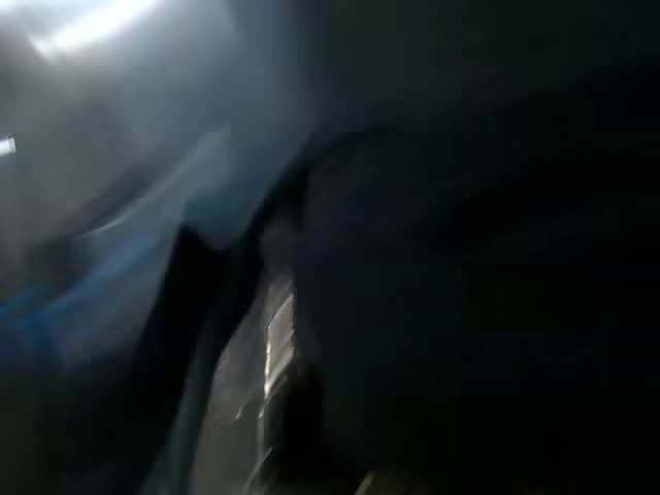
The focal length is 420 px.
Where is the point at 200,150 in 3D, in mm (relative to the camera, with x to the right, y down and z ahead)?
(-36, -26, 115)

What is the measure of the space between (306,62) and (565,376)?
0.09 metres

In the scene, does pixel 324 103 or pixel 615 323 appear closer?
pixel 615 323

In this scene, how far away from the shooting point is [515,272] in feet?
0.23

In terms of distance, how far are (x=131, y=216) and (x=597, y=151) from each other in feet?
0.36

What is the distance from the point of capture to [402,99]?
0.09 m

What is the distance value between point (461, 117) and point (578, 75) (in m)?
0.02

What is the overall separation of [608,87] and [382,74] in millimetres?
43

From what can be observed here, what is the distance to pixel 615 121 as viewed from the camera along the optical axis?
0.07m

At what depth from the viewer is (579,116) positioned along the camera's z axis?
0.246 ft

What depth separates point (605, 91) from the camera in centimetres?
7.4

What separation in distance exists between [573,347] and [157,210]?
100mm

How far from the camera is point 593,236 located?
0.07 m

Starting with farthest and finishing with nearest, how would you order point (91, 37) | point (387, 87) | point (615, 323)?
1. point (91, 37)
2. point (387, 87)
3. point (615, 323)

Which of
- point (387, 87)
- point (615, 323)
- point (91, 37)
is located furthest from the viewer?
point (91, 37)

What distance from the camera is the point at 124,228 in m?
0.11

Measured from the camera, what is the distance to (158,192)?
11.4 centimetres

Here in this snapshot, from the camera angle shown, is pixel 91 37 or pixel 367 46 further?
pixel 91 37

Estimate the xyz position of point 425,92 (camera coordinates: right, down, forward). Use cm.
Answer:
(2.0, -3.2, 8.8)

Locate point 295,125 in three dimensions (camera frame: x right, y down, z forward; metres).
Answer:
(-0.009, -0.030, 0.107)

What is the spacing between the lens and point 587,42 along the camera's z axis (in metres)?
0.08

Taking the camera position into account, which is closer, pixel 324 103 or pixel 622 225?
pixel 622 225

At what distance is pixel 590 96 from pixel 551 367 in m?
0.05
